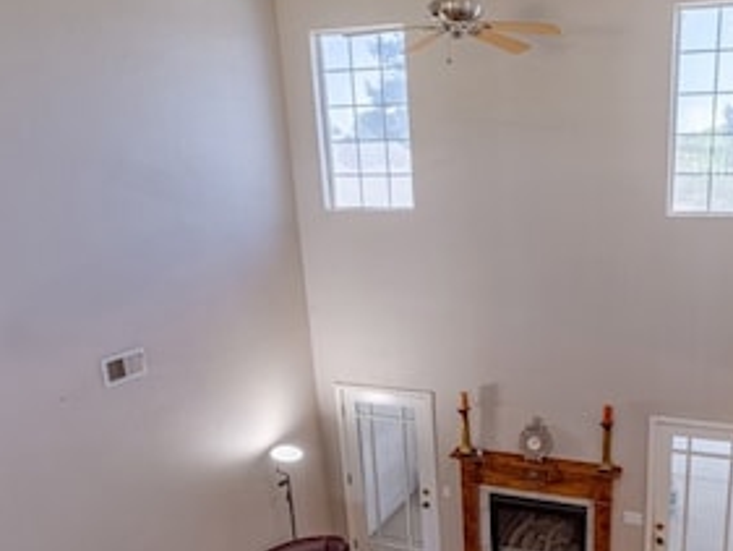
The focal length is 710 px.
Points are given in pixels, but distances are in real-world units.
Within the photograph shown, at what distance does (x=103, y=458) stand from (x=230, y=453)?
1156mm

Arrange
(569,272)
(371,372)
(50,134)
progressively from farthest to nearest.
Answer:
(371,372), (569,272), (50,134)

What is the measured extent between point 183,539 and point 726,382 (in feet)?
13.6

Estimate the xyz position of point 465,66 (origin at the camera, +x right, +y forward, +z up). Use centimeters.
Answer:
(80, 560, 157)

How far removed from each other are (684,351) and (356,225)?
2.92m

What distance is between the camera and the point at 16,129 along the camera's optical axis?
439 cm

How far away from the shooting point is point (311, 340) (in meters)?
6.68

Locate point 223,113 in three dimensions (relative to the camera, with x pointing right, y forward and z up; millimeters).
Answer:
(-975, 5794, 1154)

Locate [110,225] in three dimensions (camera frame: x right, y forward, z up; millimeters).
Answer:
(-1498, 4899, 266)

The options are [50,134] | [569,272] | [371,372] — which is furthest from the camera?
[371,372]

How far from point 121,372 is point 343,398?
223 cm

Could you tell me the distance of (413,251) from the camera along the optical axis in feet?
19.8

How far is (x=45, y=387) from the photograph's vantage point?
14.7 feet

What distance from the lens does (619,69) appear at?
16.4 ft

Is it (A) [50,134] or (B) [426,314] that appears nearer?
(A) [50,134]

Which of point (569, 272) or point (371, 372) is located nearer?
point (569, 272)

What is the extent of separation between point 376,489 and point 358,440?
1.81ft

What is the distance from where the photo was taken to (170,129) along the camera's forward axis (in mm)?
5342

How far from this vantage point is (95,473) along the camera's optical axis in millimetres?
4703

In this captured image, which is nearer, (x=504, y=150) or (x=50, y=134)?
(x=50, y=134)

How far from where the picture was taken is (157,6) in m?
5.29

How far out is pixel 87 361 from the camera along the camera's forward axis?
15.4 ft

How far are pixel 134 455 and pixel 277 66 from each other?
10.7 ft
